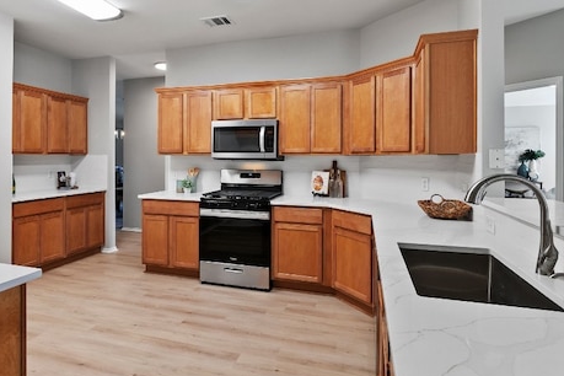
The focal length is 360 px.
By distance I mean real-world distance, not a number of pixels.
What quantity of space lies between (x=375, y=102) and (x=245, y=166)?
67.8 inches

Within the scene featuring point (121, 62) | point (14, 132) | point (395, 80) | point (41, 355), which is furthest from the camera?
point (121, 62)

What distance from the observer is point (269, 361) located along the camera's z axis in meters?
2.43

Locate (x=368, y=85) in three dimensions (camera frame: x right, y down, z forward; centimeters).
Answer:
(79, -97, 339)

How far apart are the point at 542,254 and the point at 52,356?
109 inches

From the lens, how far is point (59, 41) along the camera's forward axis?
13.4 feet

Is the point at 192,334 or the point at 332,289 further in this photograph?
the point at 332,289

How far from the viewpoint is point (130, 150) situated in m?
6.27

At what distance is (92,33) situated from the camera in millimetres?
3866

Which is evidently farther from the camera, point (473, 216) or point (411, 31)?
point (411, 31)

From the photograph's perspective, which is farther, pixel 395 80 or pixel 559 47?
pixel 559 47

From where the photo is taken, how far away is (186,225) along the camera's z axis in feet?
12.8

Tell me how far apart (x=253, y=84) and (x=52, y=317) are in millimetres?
2923

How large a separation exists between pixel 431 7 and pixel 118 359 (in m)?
3.73

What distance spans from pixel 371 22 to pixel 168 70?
2.53 meters

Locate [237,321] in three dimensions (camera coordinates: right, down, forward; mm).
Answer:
(-370, 1072, 2973)

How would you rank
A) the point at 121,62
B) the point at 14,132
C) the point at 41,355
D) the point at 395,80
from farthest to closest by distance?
the point at 121,62
the point at 14,132
the point at 395,80
the point at 41,355

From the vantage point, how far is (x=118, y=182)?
27.5 feet

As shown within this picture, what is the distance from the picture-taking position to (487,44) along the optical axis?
2.36 metres

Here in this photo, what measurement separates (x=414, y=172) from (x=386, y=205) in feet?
1.45

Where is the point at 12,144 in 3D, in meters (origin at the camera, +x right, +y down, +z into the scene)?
(-3.02, -0.49, 3.76)

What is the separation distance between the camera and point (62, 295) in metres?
3.35

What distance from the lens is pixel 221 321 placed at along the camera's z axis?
296cm
